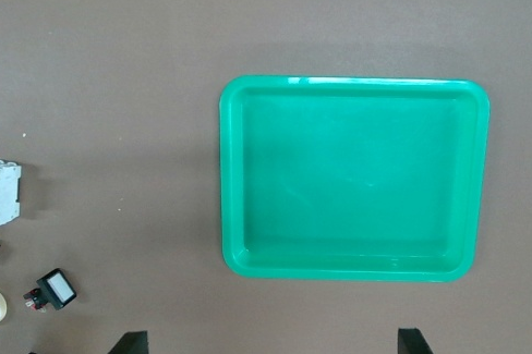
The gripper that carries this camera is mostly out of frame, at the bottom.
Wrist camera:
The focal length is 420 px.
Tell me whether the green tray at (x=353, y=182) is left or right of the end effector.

To bring the tool in line with the green tray at (x=353, y=182), nudge it right.

